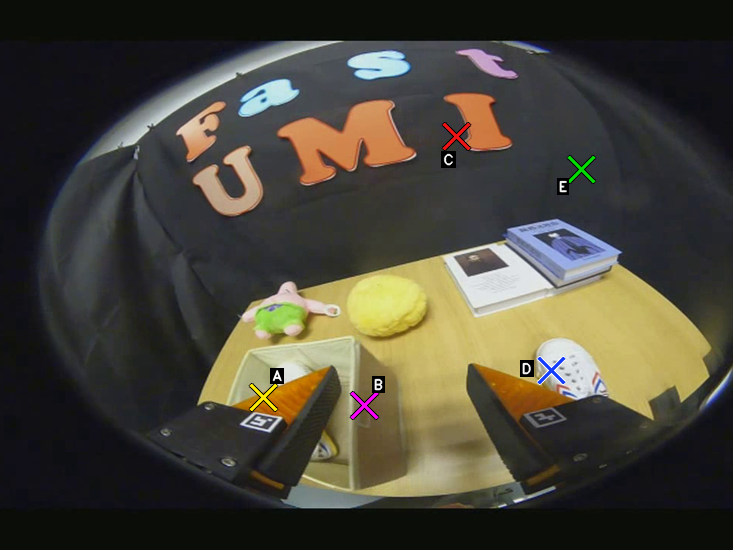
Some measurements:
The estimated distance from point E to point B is 102.6 cm.
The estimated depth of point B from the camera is 23.3 cm.
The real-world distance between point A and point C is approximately 82.7 cm.
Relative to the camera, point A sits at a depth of 10.8 cm.
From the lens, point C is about 62.2 cm away.
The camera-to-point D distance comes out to 24.1 cm.
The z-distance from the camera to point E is 56.4 cm.
